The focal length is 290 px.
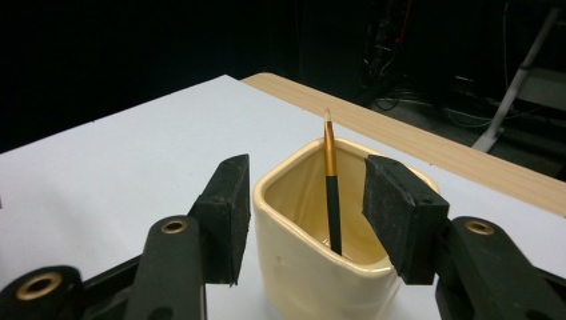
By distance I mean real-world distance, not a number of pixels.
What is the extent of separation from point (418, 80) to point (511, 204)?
5.989ft

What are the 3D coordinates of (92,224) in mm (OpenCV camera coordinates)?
(-184, 63, 279)

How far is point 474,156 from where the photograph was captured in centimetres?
38.2

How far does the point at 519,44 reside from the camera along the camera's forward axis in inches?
56.63

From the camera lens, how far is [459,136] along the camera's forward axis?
153.8cm

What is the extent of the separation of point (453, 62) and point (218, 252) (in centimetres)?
198.6

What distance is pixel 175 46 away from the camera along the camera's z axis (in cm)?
120.4

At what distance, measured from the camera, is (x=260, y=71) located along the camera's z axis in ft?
5.047

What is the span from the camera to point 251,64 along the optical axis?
1585 mm

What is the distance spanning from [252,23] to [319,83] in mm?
474

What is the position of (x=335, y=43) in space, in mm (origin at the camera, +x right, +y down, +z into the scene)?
(273, -596, 1486)

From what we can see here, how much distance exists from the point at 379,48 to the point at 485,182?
5.345 feet

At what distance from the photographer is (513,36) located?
144.4 centimetres

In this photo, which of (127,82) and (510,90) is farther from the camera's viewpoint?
(510,90)

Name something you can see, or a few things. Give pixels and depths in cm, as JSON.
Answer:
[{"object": "brush", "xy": [333, 194], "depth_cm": 18.5}, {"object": "cup", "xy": [314, 280], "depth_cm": 14.0}]

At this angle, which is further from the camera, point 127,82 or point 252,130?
point 127,82

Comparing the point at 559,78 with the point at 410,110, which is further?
the point at 410,110

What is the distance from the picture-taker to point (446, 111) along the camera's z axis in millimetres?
1743
